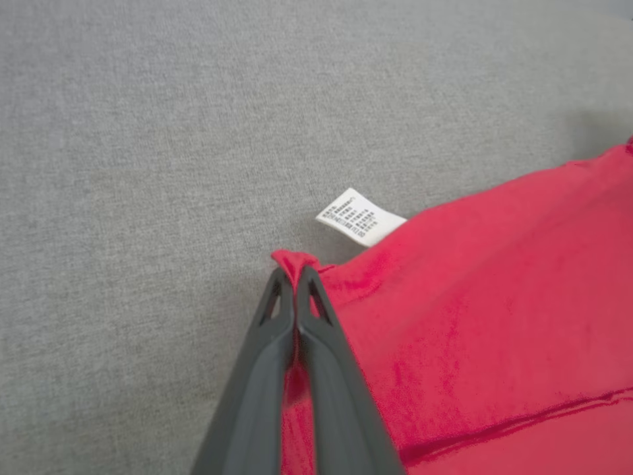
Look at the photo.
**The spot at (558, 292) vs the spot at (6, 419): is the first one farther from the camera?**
Yes

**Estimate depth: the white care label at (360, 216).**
16.5 centimeters

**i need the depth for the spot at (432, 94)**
22.5 centimeters

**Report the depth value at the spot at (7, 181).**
13.2 centimeters

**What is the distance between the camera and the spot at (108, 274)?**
13.1 centimeters

